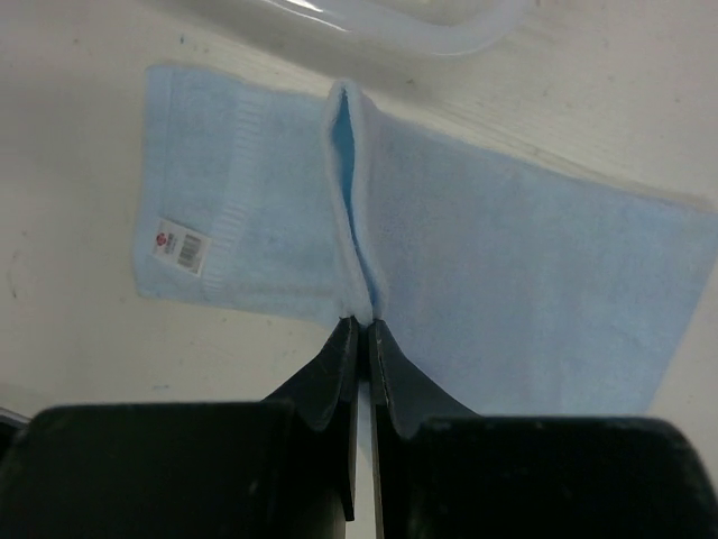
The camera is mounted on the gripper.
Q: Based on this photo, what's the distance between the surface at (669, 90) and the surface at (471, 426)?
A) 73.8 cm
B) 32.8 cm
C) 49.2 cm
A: B
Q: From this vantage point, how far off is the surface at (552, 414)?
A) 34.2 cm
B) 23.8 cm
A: A
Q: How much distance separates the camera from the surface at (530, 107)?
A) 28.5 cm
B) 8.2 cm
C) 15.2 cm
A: A
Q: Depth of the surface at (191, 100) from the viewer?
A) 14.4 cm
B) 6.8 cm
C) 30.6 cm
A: C
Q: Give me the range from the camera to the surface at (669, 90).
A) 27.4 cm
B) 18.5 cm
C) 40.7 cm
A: A
